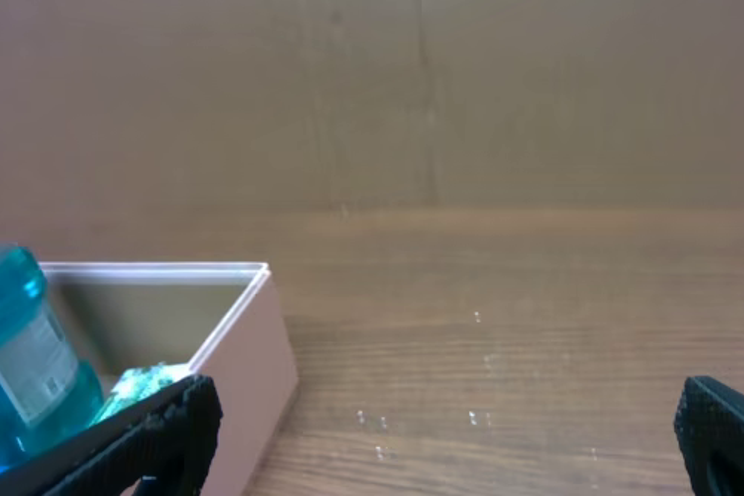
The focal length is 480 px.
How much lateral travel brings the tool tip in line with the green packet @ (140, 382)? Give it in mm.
The lateral move that lines the hand up with the green packet @ (140, 382) is 204 millimetres to the left.
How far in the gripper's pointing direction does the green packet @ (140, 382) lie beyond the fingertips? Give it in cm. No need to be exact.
To be level with the green packet @ (140, 382), the gripper must still advance 18 centimetres.
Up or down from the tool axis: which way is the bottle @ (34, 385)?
To aim directly at the bottle @ (34, 385), the end effector must shift, in its own frame, down.
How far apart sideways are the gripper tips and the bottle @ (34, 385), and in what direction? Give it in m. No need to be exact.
For the fingers to line up with the bottle @ (34, 385), the hand should shift 0.24 metres to the left.
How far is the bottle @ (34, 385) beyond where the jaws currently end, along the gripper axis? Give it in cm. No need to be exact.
Ignoring sideways offset, the bottle @ (34, 385) is ahead of the fingertips along the tool axis by 15 centimetres.
